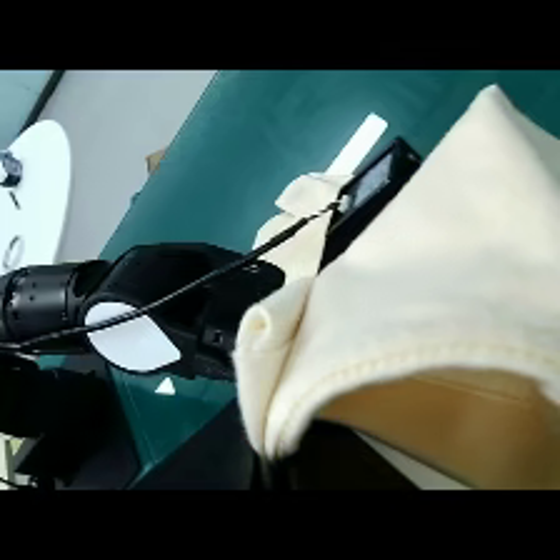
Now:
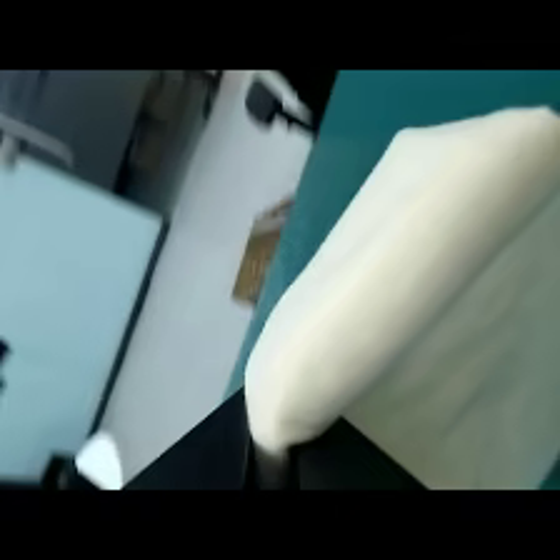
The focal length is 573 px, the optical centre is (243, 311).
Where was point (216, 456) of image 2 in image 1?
on the gripper
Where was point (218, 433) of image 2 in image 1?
on the gripper
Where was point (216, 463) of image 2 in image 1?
on the gripper
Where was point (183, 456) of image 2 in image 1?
on the gripper
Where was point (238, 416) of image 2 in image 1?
on the gripper
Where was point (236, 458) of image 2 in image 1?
on the gripper
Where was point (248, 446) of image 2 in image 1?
on the gripper
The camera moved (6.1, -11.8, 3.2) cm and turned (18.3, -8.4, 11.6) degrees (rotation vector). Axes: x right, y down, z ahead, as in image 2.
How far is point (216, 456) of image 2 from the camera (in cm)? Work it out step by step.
In image 1: it moves with the camera, so can't triangulate
Depth by eye ~ 11.8 cm
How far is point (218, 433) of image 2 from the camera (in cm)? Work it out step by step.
In image 1: it moves with the camera, so can't triangulate
Depth by eye ~ 12.9 cm
